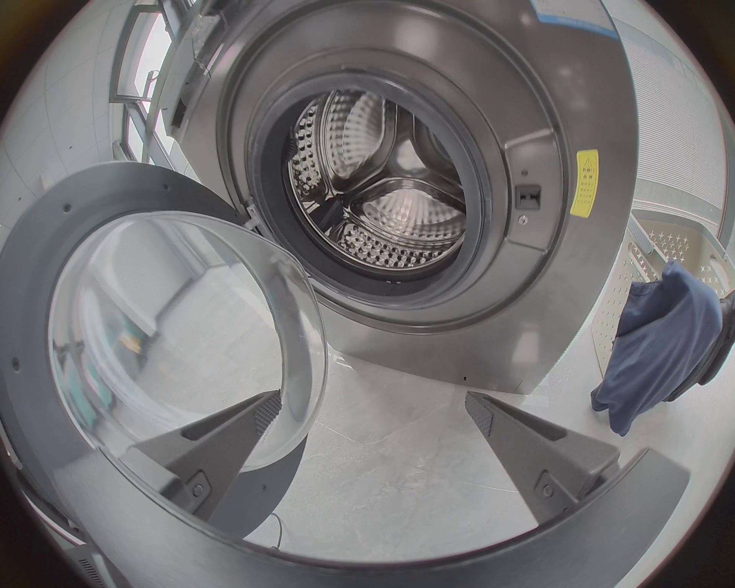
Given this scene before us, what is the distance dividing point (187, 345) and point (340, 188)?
5.467ft

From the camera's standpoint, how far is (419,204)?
46.4 cm

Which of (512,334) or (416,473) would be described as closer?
(512,334)

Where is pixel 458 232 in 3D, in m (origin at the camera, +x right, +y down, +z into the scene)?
(0.227, -0.155, 0.463)

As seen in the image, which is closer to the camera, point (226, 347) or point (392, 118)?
point (392, 118)

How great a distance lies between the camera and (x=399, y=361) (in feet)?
1.595

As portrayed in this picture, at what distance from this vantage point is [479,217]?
6.33 inches

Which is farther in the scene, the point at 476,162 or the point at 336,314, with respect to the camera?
the point at 336,314

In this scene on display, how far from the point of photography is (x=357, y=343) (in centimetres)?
51.7

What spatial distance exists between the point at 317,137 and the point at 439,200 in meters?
0.353

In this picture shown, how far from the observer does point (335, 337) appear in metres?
0.561

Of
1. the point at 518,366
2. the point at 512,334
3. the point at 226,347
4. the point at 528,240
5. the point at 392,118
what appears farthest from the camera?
the point at 226,347

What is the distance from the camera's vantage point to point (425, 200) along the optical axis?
1.477 ft

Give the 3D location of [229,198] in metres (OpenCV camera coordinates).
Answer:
(-0.247, -0.170, 0.290)

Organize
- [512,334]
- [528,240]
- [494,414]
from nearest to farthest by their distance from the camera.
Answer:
[494,414] < [528,240] < [512,334]

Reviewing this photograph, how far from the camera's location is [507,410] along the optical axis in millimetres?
68

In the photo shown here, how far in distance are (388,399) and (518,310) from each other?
419mm

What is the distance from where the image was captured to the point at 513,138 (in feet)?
0.333

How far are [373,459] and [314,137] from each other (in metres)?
0.819

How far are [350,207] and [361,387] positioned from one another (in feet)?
1.771

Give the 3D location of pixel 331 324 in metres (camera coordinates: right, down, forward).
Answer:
(-0.092, 0.076, 0.495)

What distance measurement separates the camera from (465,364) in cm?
35.7

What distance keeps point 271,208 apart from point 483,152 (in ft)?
0.960
